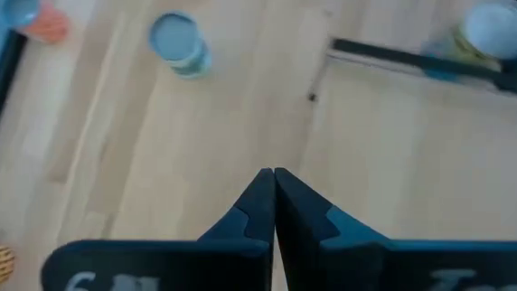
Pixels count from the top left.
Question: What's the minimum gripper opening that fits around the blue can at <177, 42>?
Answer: 5.7 cm.

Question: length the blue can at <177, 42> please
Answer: 10.4 cm.

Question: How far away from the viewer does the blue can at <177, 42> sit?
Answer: 37.2 cm.

